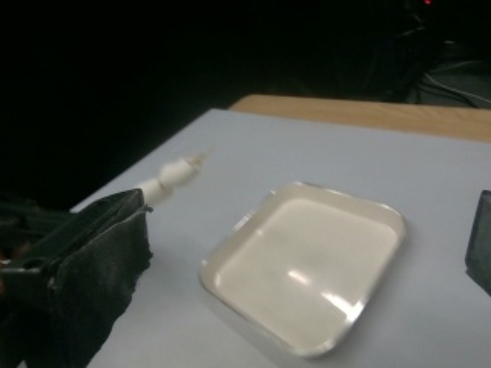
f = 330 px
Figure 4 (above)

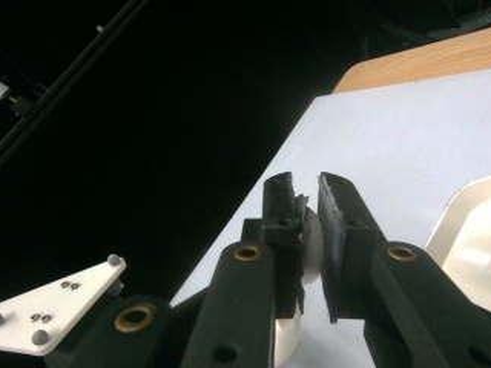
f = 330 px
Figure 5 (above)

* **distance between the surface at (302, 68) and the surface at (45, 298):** 48.4 inches
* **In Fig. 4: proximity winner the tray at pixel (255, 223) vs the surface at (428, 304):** the surface at (428, 304)
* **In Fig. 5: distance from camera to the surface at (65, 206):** 39.2 inches
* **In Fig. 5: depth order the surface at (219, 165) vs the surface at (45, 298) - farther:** the surface at (219, 165)
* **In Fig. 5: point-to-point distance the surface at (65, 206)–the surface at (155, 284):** 14.4 inches
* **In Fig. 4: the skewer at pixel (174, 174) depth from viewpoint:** 8.9 inches
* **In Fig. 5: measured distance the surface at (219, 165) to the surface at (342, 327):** 36.7 inches
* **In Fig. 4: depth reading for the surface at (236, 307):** 10.8 inches
